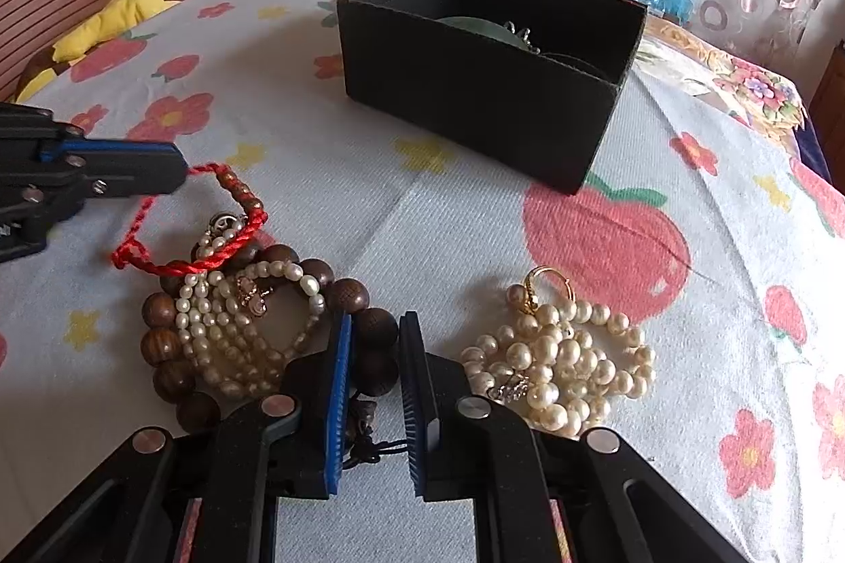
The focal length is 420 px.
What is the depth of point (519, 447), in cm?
6.4
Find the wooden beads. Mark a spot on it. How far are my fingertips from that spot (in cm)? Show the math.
Where the fingertips would meet: at (379, 339), depth: about 12.9 cm
Wooden beads: at (358, 303), depth: about 12.7 cm
Ahead = object depth - fingertip depth = 12.7 - 12.9 = -0.2 cm
Right of the fingertips: about -0.6 cm
Down from the fingertips: about -1.2 cm
Distance = sqrt(ahead^2 + right^2 + down^2) = sqrt((-0.2)^2 + (-0.6)^2 + (-1.2)^2) = 1.4 cm
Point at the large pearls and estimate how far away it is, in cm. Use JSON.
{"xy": [562, 357], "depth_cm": 10.6}
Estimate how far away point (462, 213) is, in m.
0.16
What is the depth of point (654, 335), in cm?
12.3
